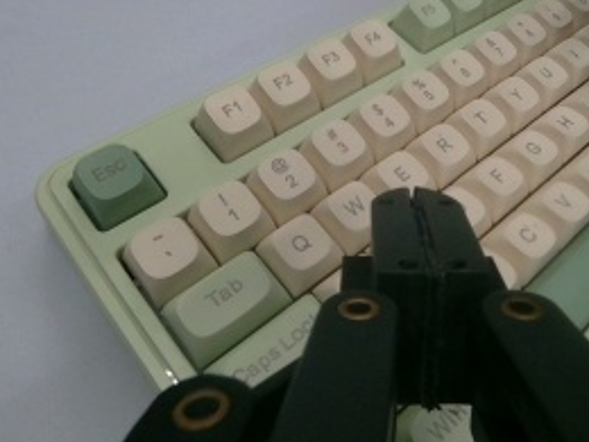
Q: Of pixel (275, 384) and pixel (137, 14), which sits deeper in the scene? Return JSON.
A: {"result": "pixel (137, 14)"}
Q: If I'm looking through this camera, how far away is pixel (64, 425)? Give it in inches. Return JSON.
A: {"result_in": 5.5}
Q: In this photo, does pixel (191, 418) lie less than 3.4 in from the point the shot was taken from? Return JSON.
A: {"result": true}
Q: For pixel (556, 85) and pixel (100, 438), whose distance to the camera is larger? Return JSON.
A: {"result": "pixel (556, 85)"}
